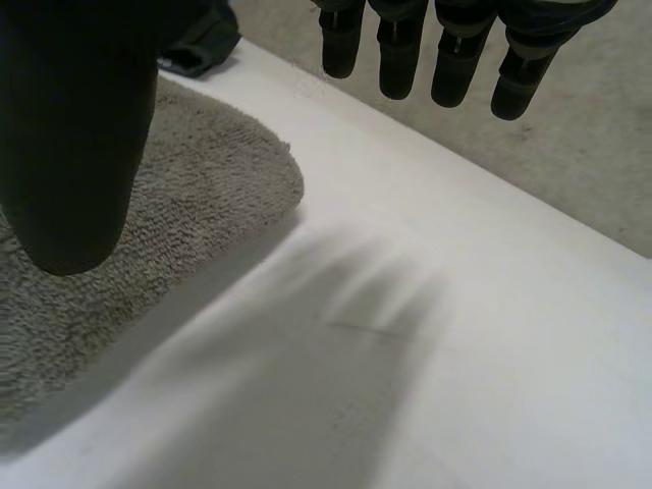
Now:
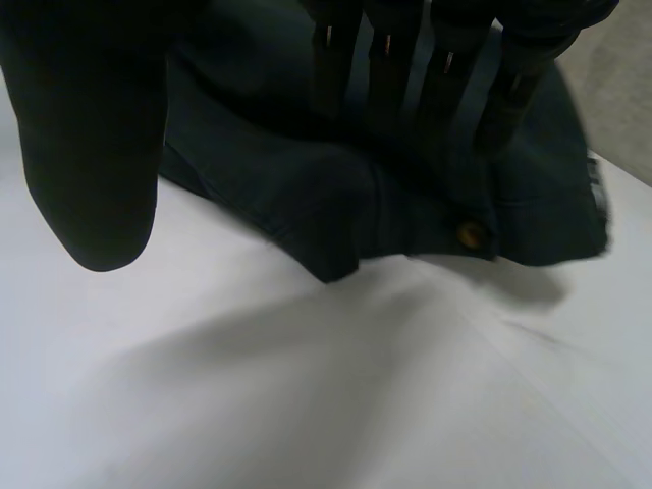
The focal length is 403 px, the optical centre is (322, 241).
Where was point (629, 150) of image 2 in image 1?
[465, 138]
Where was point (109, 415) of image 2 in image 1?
out of view
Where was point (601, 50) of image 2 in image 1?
[427, 48]
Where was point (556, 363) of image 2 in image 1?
[385, 359]
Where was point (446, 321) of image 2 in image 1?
[253, 336]
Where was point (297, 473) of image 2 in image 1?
out of view
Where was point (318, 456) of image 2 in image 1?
out of view
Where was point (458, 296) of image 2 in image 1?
[273, 304]
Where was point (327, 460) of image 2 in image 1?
out of view
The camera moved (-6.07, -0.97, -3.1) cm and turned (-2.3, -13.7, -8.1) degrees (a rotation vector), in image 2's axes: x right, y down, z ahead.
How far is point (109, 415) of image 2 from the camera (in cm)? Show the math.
In image 1: out of view, so can't triangulate
Depth ≈ 14.0 cm
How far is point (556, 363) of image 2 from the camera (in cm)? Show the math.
In image 1: (385, 359)
Lens distortion: small
With the camera's turn undone = (385, 359) rotated by (2.3, 13.7, 8.1) degrees = (470, 364)
Shift in x = 470 - 556 = -86 px
Pixels from centre = 470 - 322 = 148 px
Depth = (focal length * move right - pixels from centre * move ahead) / shift = (403 * (-6.07) - 148 * (-3.1)) / (-86) = (-2446.21 - (-458.8)) / (-86) = -1987.41 / (-86) = 23.1 cm
